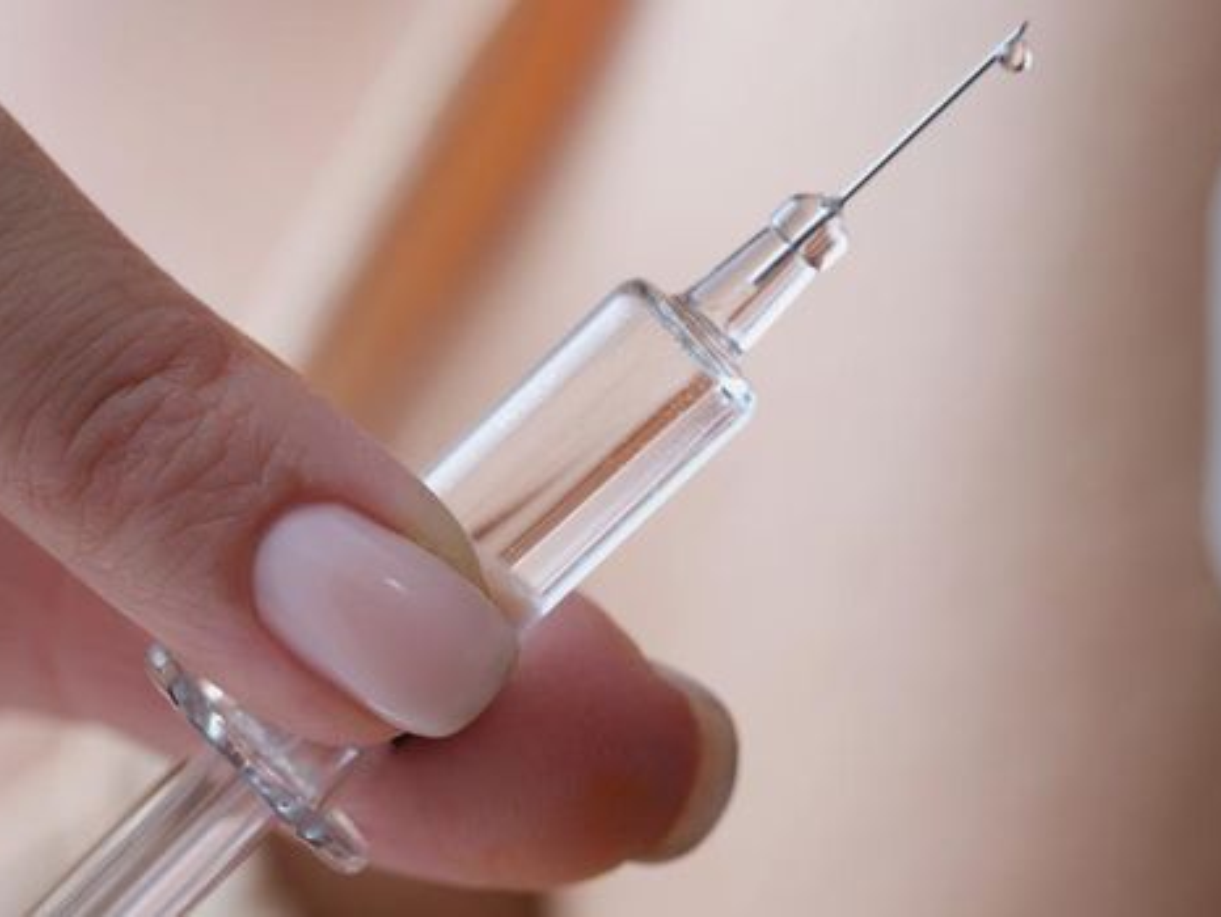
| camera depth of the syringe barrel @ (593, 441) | 19.3 cm |
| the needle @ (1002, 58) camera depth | 18.8 cm |
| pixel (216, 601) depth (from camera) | 18.5 cm |
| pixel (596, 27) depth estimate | 26.4 cm |
